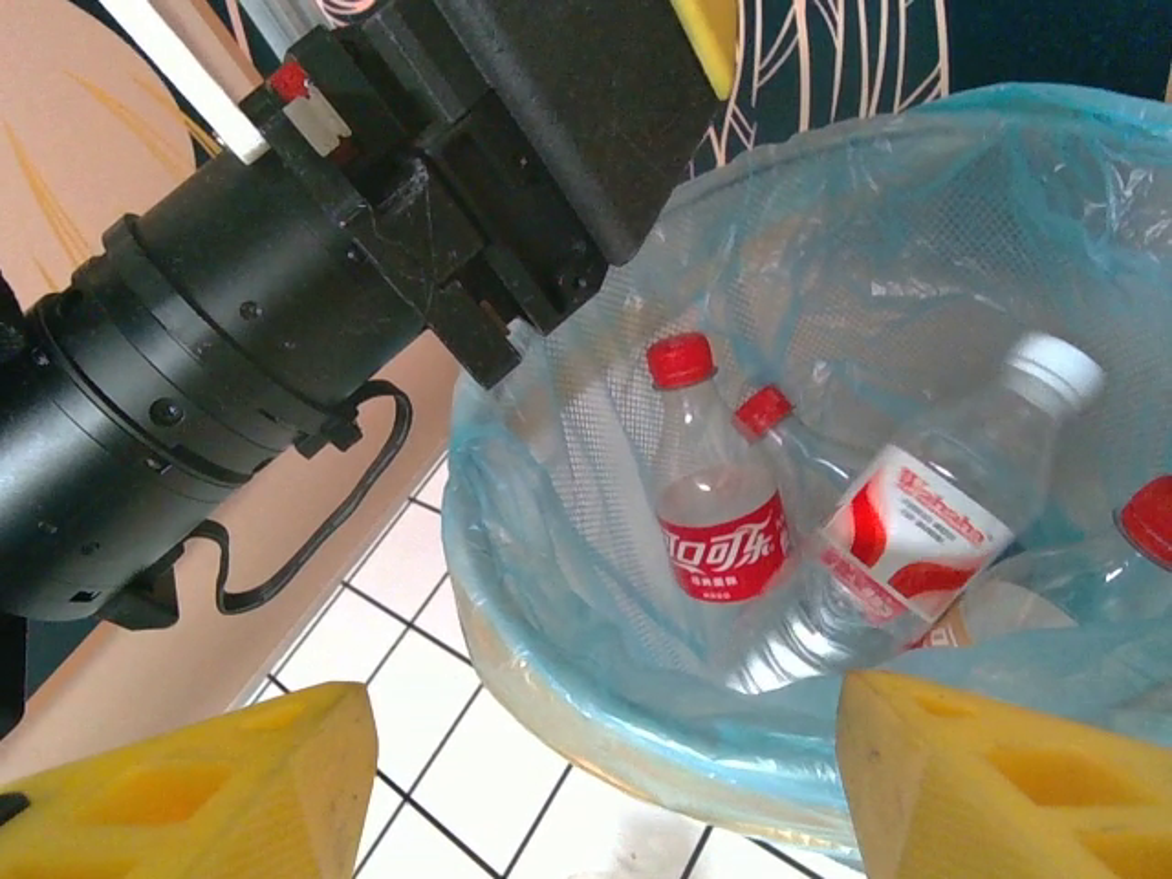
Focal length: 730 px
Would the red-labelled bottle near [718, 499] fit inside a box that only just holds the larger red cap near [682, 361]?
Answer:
no
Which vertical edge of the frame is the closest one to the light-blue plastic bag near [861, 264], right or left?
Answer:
right
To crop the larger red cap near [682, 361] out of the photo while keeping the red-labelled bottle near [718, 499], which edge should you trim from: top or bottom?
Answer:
top
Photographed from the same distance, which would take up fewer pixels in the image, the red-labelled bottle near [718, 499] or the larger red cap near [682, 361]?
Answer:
the larger red cap
